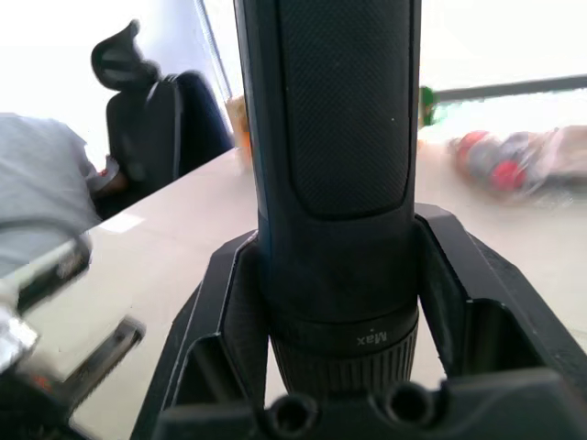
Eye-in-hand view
So how far away from us is point (386, 112) in this picture (centimeters)? Digits only. 6.3
Of point (273, 279) and point (550, 203), which one is farther from the camera? point (550, 203)
I'd like to know which is nearer the camera: point (554, 162) or point (445, 335). point (445, 335)
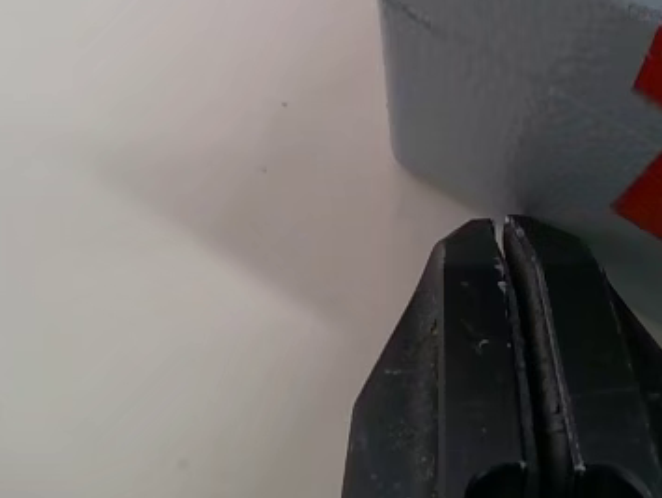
So how far away from us is point (575, 230) in this picture (centimeters)? Digits only. 8.5
Of point (649, 293) and point (620, 96), which one is farther from the camera? point (649, 293)
I'd like to know which is nearer the camera: point (295, 282) or point (616, 245). point (616, 245)
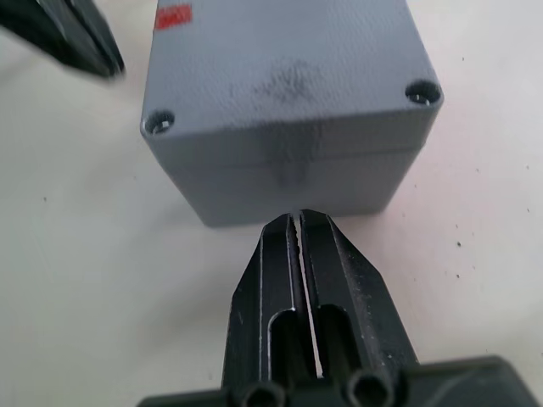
So how far away from us is point (452, 322) in this picture (centimeters)? Digits only. 9.9
Of point (368, 53) and point (160, 280), which one is farther from the camera? point (160, 280)
I'd like to know which is nearer the camera: point (371, 230) or point (199, 163). point (199, 163)
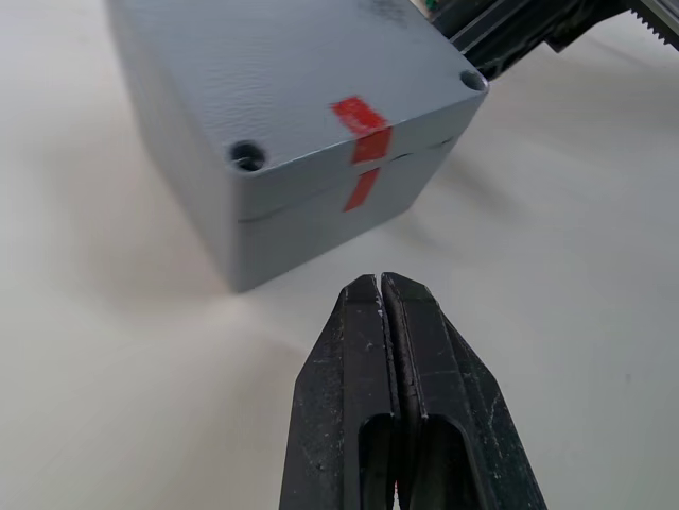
So how far away from us is point (522, 55) in this picture (centimeters)? Digits only. 13.7
Of point (253, 384) and point (495, 37), which one is farther from the camera? point (495, 37)
I'd like to know which is nearer the camera: point (310, 32) or point (468, 395). point (468, 395)
